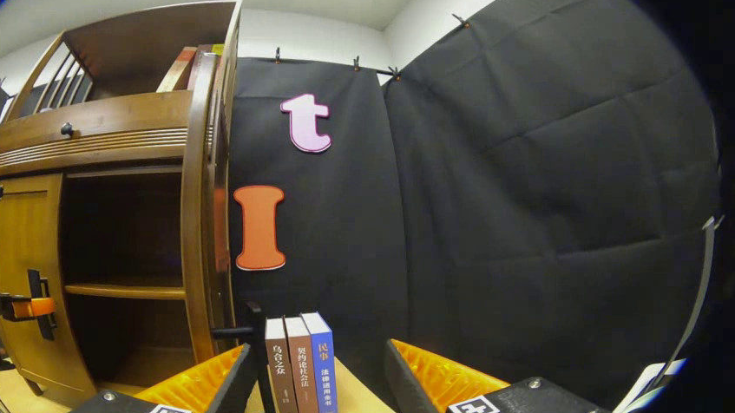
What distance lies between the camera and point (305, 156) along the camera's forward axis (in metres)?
1.053

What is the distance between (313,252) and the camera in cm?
98.2

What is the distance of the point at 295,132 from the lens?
1056 millimetres

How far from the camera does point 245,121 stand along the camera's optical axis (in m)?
0.981

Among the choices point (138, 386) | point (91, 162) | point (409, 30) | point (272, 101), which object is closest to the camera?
point (91, 162)

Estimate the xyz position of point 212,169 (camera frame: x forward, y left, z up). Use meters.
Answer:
(0.424, 0.264, 0.076)

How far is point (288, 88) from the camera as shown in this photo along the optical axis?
43.54 inches

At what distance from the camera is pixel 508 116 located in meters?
0.762

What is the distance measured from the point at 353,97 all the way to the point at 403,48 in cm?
132.3

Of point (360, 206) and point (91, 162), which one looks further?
point (360, 206)

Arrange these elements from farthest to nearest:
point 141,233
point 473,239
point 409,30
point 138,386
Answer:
point 409,30, point 473,239, point 141,233, point 138,386

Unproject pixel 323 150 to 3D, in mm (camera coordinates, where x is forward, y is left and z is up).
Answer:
(1087, 171, 255)

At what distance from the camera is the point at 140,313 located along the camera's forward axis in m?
0.594

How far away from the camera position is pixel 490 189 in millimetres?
825

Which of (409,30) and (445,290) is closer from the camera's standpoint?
(445,290)

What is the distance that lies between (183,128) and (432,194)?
0.875 meters

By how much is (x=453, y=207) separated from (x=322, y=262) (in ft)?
1.701

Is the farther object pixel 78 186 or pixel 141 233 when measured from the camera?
pixel 141 233

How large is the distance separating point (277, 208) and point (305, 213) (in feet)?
0.352

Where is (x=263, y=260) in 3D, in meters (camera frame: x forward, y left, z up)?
(0.904, 0.358, -0.216)

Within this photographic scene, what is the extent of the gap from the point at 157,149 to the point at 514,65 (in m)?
1.002

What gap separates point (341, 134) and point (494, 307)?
3.067 feet

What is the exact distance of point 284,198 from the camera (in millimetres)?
984
